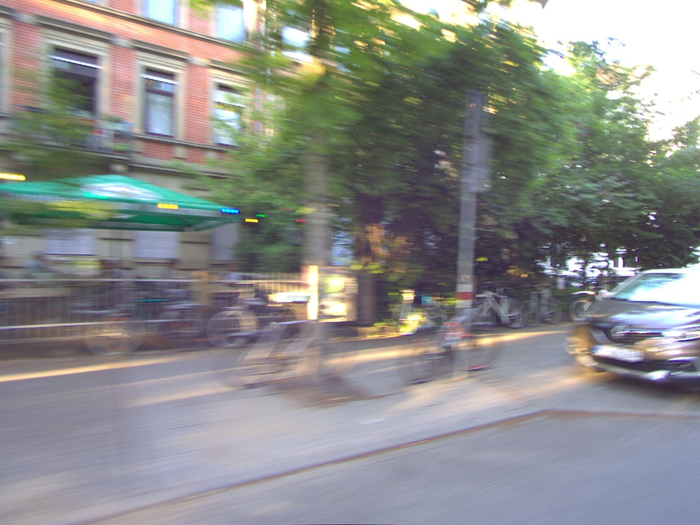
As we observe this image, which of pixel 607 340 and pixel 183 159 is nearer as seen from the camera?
pixel 607 340

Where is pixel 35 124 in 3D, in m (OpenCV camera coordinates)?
(-4.22, -1.77, 5.77)

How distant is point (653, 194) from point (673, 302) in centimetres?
952

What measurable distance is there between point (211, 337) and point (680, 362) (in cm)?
649

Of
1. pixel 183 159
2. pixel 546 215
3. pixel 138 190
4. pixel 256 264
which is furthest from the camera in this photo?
pixel 183 159

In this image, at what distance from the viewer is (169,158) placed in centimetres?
1205

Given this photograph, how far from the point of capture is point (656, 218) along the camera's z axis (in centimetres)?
1442

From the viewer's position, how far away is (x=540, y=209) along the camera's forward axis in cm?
996

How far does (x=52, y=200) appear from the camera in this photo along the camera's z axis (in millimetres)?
6284

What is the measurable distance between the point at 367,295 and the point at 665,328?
501 centimetres

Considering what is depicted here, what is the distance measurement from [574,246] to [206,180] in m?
11.0

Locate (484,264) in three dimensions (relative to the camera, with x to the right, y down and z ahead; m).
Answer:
(4.24, 0.04, 13.57)

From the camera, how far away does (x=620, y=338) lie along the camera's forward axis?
17.7 ft

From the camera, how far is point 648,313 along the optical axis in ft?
17.5

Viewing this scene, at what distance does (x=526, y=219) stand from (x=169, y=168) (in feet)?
34.1

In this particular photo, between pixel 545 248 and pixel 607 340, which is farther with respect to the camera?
pixel 545 248

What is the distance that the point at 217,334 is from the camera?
7171 millimetres

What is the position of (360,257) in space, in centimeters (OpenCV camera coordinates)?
(23, -11, 955)

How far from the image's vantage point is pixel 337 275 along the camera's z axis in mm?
8129

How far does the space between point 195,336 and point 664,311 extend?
21.6ft

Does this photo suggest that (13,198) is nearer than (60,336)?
No

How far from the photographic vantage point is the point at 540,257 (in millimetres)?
11563

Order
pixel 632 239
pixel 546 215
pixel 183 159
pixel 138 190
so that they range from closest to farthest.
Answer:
pixel 138 190
pixel 546 215
pixel 183 159
pixel 632 239
